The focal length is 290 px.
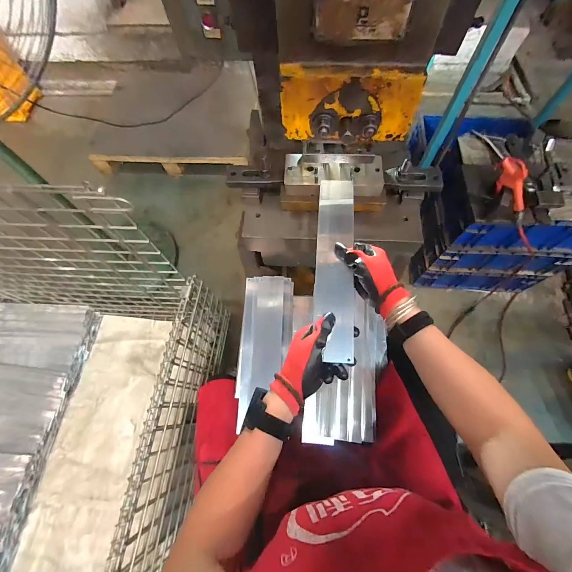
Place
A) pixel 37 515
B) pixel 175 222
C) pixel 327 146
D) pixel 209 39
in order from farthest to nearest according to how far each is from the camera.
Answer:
1. pixel 175 222
2. pixel 37 515
3. pixel 209 39
4. pixel 327 146

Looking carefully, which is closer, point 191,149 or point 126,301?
point 126,301

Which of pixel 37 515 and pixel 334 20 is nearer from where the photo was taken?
pixel 334 20

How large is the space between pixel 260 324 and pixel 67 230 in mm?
421

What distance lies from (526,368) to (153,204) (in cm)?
167.6

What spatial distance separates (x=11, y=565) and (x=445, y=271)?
5.152 ft

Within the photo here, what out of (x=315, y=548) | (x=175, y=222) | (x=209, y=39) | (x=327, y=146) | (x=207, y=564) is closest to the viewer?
(x=315, y=548)

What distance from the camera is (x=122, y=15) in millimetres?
1459

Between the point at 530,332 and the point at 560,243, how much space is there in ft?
1.314

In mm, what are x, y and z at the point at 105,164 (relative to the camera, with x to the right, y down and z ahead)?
(-866, -590, 1432)

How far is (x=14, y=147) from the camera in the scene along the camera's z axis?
1615mm

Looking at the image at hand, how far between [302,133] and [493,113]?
1.873 metres

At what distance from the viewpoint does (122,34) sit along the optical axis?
1.510 meters

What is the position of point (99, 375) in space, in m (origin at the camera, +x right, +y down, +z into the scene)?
(-0.618, 0.297, 1.007)

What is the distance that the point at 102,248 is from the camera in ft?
2.106

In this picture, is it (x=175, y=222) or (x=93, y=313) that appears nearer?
(x=93, y=313)

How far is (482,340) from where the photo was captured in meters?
1.115

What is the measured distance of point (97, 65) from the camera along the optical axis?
1.590 m

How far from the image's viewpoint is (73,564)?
2.713ft

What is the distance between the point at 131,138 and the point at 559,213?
1.667m

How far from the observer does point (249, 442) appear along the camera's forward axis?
0.371 meters

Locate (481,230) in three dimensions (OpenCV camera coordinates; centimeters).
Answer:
(57.9, -16.5, 82.6)

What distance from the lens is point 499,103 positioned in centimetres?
154.3
